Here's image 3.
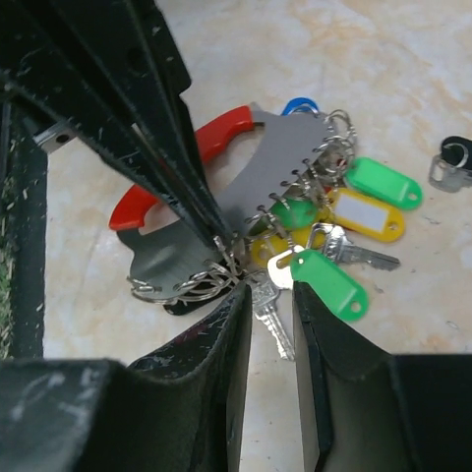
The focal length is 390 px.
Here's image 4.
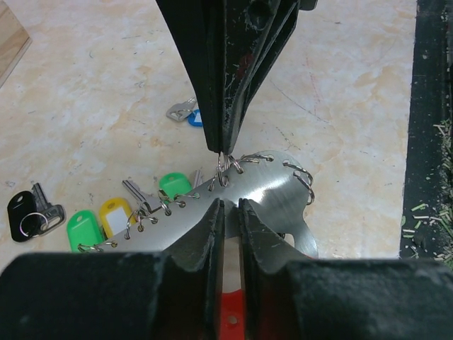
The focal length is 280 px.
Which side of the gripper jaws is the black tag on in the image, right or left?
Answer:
Left.
